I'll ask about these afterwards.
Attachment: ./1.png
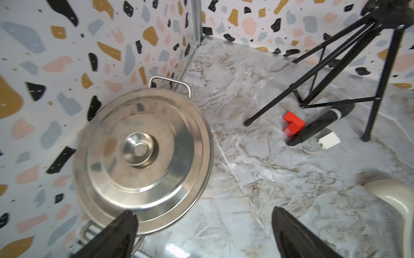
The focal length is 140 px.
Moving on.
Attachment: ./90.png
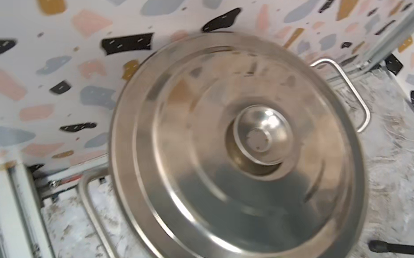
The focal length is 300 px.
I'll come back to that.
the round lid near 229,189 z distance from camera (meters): 0.260
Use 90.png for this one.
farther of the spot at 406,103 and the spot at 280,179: spot at 406,103
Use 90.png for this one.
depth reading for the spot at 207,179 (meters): 0.261
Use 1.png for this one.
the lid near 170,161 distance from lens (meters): 0.258
